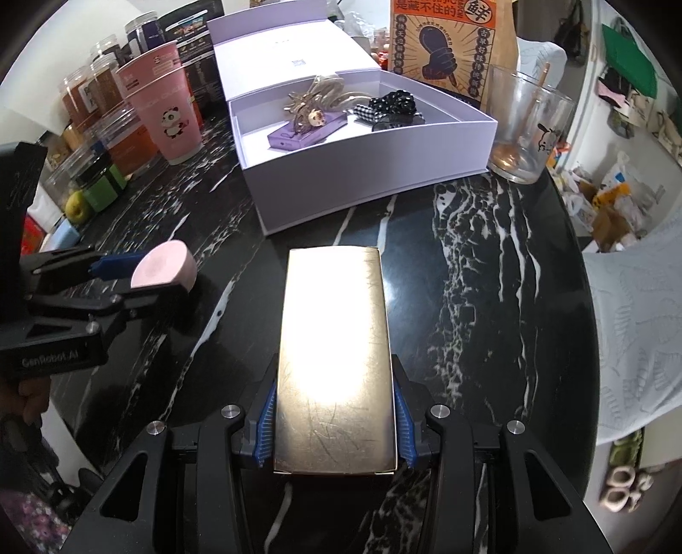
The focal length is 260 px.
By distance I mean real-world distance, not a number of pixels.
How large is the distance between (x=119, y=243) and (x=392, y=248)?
28.4 centimetres

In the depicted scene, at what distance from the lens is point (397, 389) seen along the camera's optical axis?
93 mm

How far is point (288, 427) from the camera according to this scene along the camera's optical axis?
0.280 ft

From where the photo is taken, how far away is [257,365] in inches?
5.44

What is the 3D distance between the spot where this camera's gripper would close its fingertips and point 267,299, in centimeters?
6.2

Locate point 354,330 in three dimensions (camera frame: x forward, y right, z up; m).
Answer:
(0.103, 0.007, -0.016)

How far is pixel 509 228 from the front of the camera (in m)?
0.173

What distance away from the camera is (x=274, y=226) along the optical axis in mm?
183

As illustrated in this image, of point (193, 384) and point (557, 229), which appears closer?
point (193, 384)

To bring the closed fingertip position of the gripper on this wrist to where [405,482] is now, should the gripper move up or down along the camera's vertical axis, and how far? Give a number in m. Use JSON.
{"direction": "down", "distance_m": 0.056}

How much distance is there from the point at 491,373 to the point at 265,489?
135mm

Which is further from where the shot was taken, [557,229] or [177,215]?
[177,215]

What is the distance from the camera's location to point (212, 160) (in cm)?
27.4

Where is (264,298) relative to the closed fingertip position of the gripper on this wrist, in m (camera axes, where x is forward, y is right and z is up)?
(0.031, -0.045, 0.032)

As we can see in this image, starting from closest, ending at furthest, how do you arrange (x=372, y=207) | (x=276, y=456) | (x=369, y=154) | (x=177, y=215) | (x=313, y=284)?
(x=276, y=456), (x=313, y=284), (x=369, y=154), (x=372, y=207), (x=177, y=215)

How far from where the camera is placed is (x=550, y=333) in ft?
0.416

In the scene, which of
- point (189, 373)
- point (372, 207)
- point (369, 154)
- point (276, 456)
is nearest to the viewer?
point (276, 456)

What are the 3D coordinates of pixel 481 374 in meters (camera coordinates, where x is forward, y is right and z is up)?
(0.122, 0.079, -0.046)

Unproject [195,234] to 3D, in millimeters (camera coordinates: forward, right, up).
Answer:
(202, -123, 49)

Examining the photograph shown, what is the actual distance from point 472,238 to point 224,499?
19.9cm

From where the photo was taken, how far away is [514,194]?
195 mm

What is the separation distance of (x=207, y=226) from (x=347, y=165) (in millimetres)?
129

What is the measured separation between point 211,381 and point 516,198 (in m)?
0.285

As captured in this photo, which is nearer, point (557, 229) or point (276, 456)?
point (276, 456)

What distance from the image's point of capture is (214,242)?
0.193 meters

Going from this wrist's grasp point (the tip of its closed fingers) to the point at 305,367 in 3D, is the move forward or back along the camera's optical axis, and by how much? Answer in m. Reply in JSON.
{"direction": "back", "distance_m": 0.033}
